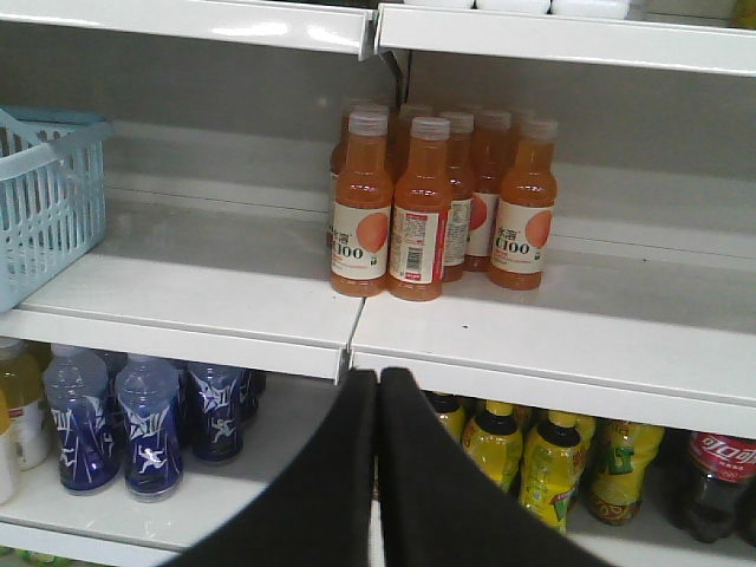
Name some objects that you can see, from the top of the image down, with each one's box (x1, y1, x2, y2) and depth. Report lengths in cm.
- orange juice bottle: [326, 98, 371, 247], 72.7 cm
- orange juice bottle: [389, 103, 432, 183], 66.0 cm
- light blue plastic basket: [0, 106, 112, 312], 60.4 cm
- orange juice bottle: [464, 110, 511, 272], 69.3 cm
- orange juice bottle: [331, 111, 392, 296], 61.1 cm
- orange juice bottle: [439, 112, 475, 282], 64.8 cm
- orange juice bottle: [389, 117, 452, 301], 61.2 cm
- orange juice bottle: [489, 118, 558, 289], 66.2 cm
- yellow bottle: [0, 338, 52, 470], 72.8 cm
- clear bottle with white cap: [43, 344, 119, 494], 69.6 cm
- dark blue bottle: [188, 363, 243, 463], 77.5 cm
- yellow bottle: [462, 400, 523, 491], 65.5 cm
- yellow bottle: [520, 410, 584, 532], 64.7 cm
- yellow bottle: [588, 421, 664, 526], 71.2 cm
- dark cola bottle: [672, 432, 756, 543], 70.4 cm

